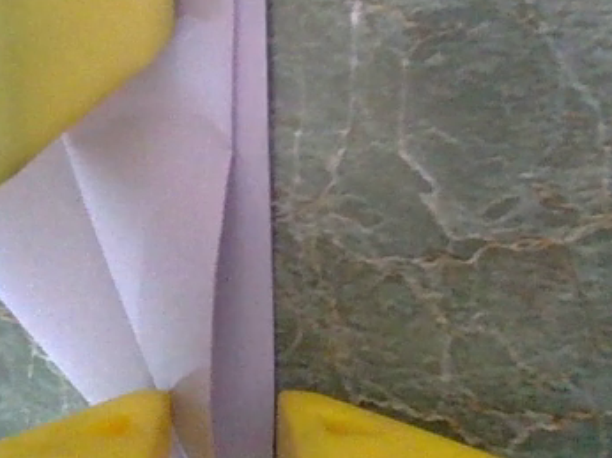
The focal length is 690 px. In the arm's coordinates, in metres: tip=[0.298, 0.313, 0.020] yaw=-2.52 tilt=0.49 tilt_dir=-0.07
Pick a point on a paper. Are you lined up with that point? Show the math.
Paper: pixel (124, 246)
Spot straight below the gripper: (228, 420)
Gap right in the image: about -0.015 m
Gap up in the image: about 0.023 m
Image right, in the arm's axes = (cos(yaw), sin(yaw)) = (cos(-2.52), sin(-2.52)) = (-0.813, -0.582)
Image up, in the arm's axes = (-sin(yaw), cos(yaw)) = (0.582, -0.813)
Move = gap right * image right + gap up * image up = -0.015 * (-0.813, -0.582) + 0.023 * (0.582, -0.813) = (0.026, -0.010) m
Goal = tip + move = (0.298, 0.313) + (0.026, -0.010) = (0.324, 0.303) m
Length of the move = sqrt(0.026^2 + (-0.010)^2) = 0.028 m
Lined up (within 0.02 m)? 0.028 >= 0.02, so no
